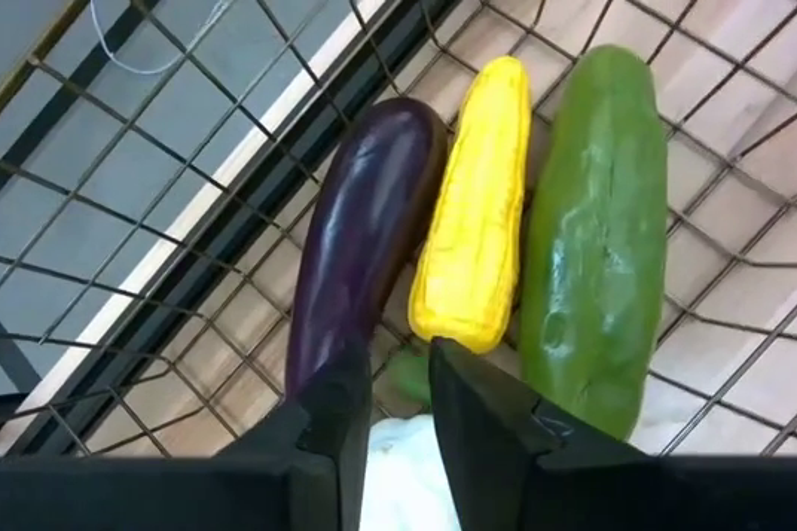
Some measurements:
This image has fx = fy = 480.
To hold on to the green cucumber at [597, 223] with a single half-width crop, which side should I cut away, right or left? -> Left
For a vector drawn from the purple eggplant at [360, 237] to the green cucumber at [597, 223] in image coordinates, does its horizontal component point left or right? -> Right
